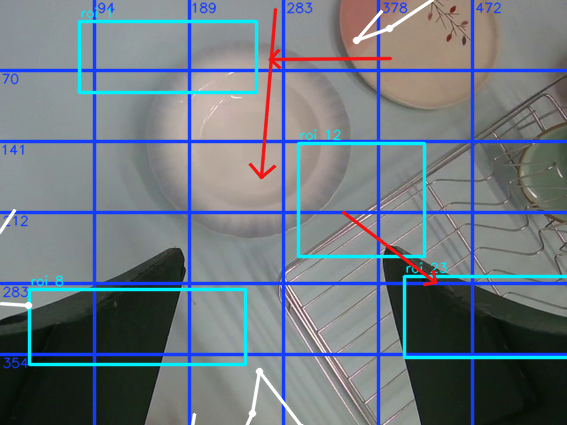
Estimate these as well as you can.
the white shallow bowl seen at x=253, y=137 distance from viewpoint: 15.1 inches.
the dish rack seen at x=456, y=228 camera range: 16.2 inches.
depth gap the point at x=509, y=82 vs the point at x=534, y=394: 15.0 inches.
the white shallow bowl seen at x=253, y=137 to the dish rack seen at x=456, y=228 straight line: 10.3 inches.
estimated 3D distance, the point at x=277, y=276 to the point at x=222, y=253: 2.5 inches.
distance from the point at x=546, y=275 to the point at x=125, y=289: 19.4 inches.
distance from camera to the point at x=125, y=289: 3.9 inches.
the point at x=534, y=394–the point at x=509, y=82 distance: 19.5 inches.
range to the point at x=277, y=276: 14.9 inches.
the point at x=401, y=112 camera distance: 16.5 inches.
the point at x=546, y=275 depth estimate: 16.6 inches.
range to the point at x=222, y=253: 14.7 inches.
